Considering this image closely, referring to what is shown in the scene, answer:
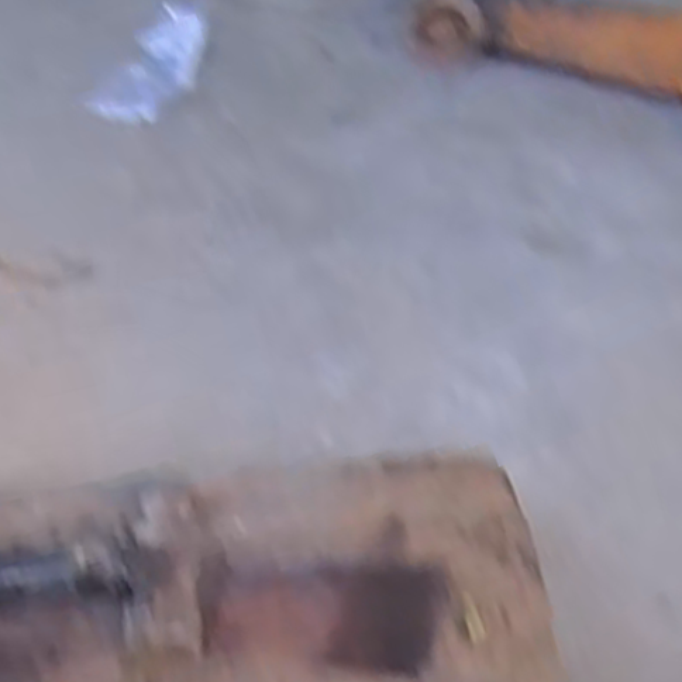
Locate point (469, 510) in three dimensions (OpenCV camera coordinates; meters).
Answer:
(0.078, 0.102, 0.645)

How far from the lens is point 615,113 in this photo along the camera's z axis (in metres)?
1.237

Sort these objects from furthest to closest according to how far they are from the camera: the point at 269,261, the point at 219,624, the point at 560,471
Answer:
the point at 269,261 → the point at 560,471 → the point at 219,624

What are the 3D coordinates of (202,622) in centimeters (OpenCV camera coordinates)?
(-7.2, 14.8, 57.9)

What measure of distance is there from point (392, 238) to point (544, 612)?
0.488 m

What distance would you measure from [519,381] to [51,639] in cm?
49.8

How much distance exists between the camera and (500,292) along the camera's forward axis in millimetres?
1010

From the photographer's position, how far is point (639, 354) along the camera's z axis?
98.6 centimetres

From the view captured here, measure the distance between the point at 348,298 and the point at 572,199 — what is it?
318 millimetres

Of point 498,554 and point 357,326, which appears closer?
point 498,554

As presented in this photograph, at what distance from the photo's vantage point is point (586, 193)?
1.154 meters

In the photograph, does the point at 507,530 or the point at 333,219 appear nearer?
the point at 507,530

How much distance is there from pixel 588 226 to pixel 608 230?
2.2 centimetres

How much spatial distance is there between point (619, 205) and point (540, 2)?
0.280 metres

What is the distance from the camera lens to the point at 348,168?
1112mm

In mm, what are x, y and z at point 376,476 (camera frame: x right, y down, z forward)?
(23, 83, 664)

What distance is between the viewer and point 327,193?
3.534ft

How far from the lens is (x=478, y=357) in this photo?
95.3 cm

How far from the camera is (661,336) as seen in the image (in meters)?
1.005

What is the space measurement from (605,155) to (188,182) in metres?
0.469

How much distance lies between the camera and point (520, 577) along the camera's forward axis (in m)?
0.626

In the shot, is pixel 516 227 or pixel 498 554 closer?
pixel 498 554

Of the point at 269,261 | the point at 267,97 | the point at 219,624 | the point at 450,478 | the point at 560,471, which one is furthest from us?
the point at 267,97
